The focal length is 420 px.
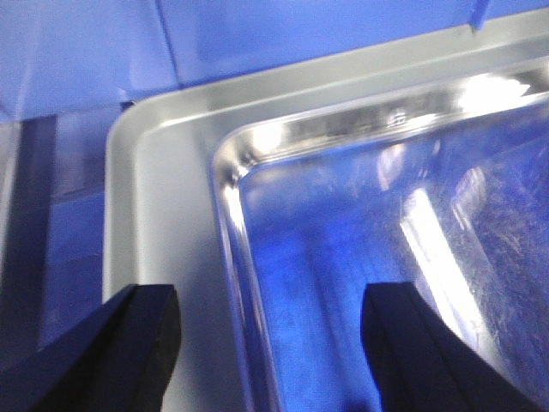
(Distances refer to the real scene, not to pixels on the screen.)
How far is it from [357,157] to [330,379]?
0.377 ft

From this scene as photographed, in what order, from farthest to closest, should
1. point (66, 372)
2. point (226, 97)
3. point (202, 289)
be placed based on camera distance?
point (226, 97)
point (202, 289)
point (66, 372)

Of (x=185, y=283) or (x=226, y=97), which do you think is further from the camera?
(x=226, y=97)

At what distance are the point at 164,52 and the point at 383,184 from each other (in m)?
0.14

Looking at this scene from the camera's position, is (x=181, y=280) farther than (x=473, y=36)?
No

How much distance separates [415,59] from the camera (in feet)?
0.88

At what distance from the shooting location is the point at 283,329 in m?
0.20

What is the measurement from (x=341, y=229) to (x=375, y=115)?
0.216ft

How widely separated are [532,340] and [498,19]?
196 millimetres

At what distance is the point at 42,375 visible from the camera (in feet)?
0.22

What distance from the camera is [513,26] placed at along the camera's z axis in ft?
0.90

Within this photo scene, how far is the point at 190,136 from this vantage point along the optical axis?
248mm

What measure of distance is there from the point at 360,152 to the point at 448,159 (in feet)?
0.16

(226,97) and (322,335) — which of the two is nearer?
(322,335)

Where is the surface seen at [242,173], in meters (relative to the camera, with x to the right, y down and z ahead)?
(-0.012, -0.008, 0.230)

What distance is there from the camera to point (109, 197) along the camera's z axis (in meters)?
0.21

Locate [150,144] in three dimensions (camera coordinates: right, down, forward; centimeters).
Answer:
(-6.6, -2.5, 24.6)

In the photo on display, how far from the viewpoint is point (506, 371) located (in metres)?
0.18

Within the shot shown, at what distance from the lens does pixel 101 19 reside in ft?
0.73

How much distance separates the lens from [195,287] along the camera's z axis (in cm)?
20.2

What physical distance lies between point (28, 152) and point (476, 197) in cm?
25.6

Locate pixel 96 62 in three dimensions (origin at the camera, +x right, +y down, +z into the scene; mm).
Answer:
(-96, -72, 243)

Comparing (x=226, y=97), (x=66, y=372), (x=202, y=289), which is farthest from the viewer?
(x=226, y=97)
